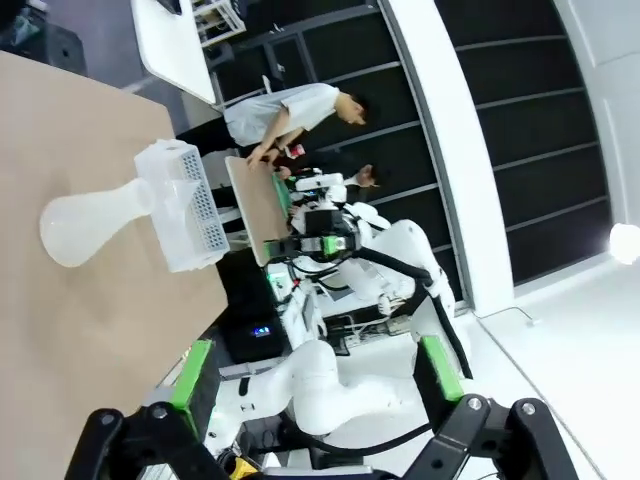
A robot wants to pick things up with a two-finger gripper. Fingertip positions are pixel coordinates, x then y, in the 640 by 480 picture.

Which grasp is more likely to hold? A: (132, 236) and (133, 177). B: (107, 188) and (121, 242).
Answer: A

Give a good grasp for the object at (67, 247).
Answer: [[115, 176], [135, 232]]

